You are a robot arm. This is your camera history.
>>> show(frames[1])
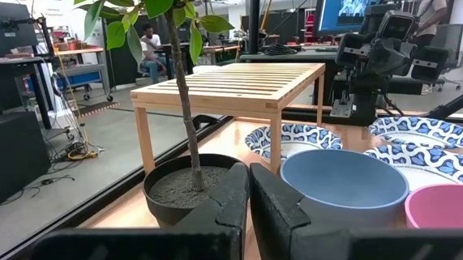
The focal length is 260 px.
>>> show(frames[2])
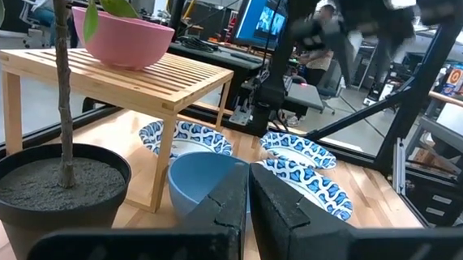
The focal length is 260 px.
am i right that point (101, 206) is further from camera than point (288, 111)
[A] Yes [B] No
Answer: B
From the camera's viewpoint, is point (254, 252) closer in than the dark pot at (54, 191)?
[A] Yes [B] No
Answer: B
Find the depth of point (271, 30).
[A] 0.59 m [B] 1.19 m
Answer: B
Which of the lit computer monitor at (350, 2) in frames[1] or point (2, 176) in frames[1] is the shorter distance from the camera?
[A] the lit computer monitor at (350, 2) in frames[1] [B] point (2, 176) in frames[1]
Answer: A
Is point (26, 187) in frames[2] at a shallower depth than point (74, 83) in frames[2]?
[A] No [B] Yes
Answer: B
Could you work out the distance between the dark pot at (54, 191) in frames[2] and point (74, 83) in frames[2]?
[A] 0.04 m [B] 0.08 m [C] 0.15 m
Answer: C
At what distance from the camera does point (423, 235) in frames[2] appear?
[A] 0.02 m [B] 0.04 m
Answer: B
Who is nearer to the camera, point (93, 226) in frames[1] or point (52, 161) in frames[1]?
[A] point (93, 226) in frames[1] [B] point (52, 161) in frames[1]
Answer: A
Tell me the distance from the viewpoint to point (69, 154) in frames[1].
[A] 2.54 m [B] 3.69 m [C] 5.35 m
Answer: A
